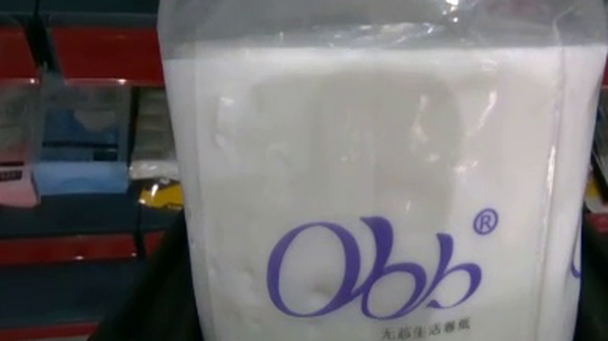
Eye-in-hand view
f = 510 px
Which is the closer of the two, the spot at pixel [32, 139] or the spot at pixel [55, 55]?
spot at pixel [55, 55]
Give me the range from the camera to the spot at pixel [65, 24]. I need it in inches. A rough figure will do. Digits only.
13
Between the spot at pixel [65, 24] and the spot at pixel [93, 61], how far is it? I need it in inches. A rough figure will do. Digits only.
1
what is distance of the spot at pixel [72, 50] to the camera
I need it in inches. A rough figure will do. Digits only.
14
I wonder if the spot at pixel [93, 61] is further away from the camera than the spot at pixel [49, 316]. Yes or no?
No
The spot at pixel [105, 71] — depth? I need it in inches. A rough figure will do. Digits only.
14
